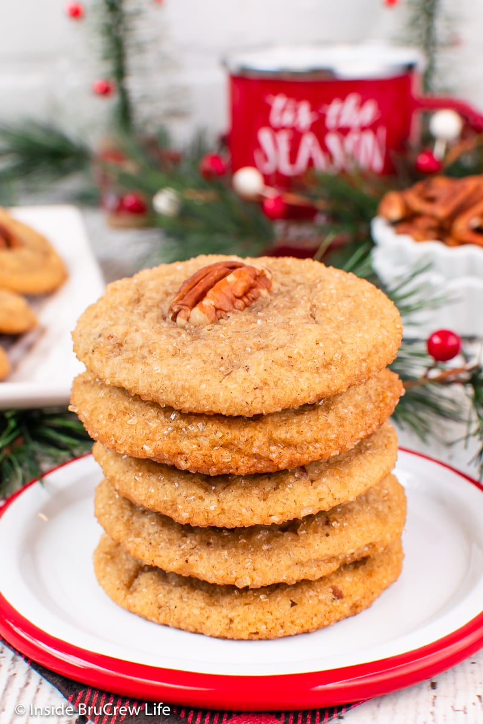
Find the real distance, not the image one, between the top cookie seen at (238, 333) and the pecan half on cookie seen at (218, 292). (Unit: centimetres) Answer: Just about 1.5 cm.
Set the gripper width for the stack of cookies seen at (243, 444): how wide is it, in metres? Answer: Just about 0.086 m.
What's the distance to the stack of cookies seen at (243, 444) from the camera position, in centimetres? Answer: 26.5 cm.
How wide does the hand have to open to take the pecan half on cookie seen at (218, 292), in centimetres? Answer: Around 1.2 cm across.
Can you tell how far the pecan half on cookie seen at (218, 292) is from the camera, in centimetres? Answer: The depth is 28.8 cm.
